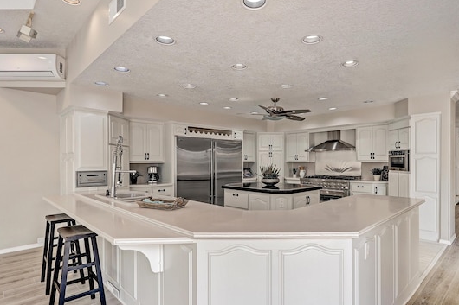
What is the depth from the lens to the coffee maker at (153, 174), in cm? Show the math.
Opposite edges: (152, 165), (153, 184)
True span parallel to the image plane ≈ 36.1 cm
Span in the image = √((153 - 152)² + (184 - 165)²) = 19 px
Focal length ≈ 270 px
Distance = focal length · true span / span in the image = 270 · 36.1 / 19 = 513.0 cm
